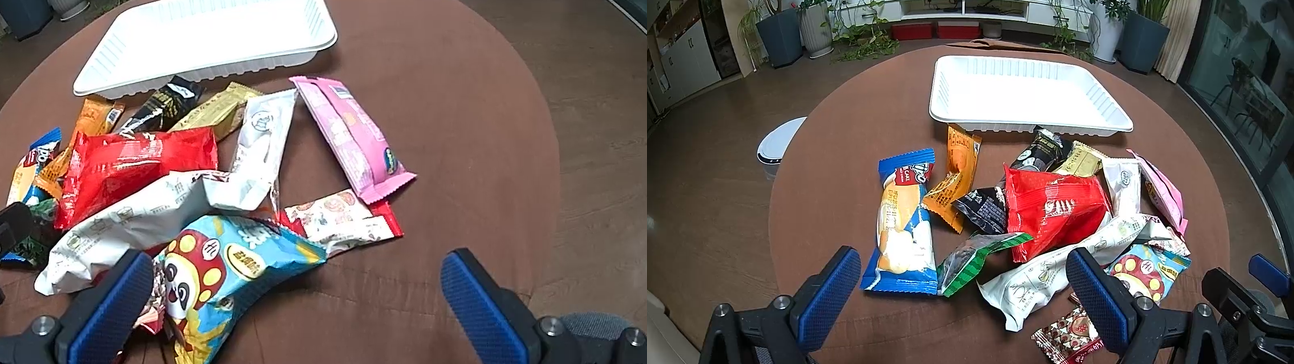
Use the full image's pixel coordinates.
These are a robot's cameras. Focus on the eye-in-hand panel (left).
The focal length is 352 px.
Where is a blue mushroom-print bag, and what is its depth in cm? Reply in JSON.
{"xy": [227, 282], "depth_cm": 16.5}
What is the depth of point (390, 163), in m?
0.227
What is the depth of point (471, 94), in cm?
29.0
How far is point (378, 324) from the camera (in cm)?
17.7
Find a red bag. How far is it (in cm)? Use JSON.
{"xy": [136, 171], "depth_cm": 21.3}
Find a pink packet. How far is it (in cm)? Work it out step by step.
Pixel: (350, 136)
Opposite edges: (330, 147), (370, 116)
Size in pixels = √((370 - 330)² + (147 - 116)²) = 51 px
Physical size ≈ 3.6 cm
Distance = focal length · physical size / size in pixels = 352 · 3.6 / 51 = 24.8 cm
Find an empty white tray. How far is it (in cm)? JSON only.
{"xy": [210, 31], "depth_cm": 42.4}
